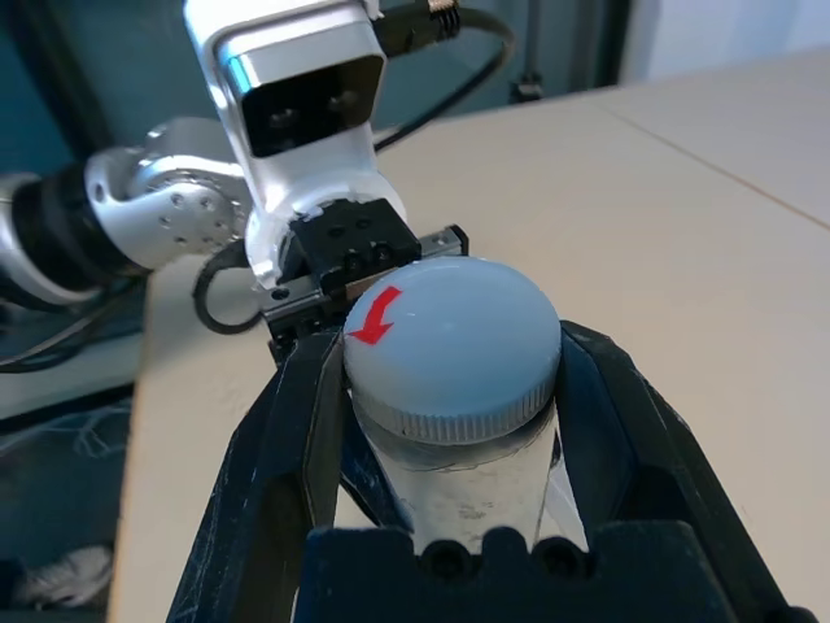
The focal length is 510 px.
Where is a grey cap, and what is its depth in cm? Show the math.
Location: (454, 338)
Edges: (345, 351), (559, 351)
Size in the image = 559 − 345 = 214 px
Actual size ≈ 4.8 cm
Distance = focal length × actual size / size in the image = 510 × 4.8 / 214 = 11.4 cm
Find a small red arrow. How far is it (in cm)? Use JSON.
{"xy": [372, 330], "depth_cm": 11.9}
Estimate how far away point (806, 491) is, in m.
0.265
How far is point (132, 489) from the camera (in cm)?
27.9
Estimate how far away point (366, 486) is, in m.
0.157
